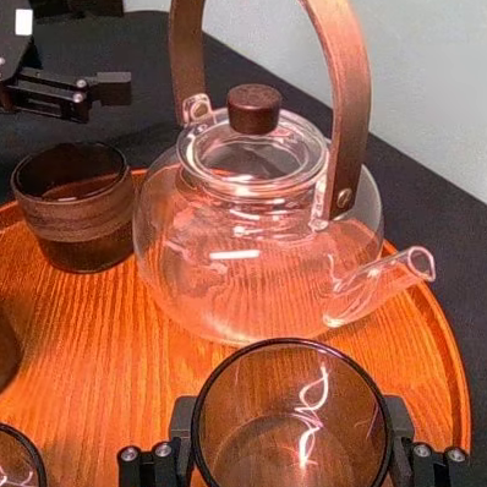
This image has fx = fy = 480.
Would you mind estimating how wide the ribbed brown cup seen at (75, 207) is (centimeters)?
6.8 centimeters
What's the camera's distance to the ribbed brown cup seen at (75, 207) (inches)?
10.9 inches
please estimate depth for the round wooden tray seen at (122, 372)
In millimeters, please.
260 millimeters
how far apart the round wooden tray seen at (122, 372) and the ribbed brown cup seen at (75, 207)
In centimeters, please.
9.9 centimeters
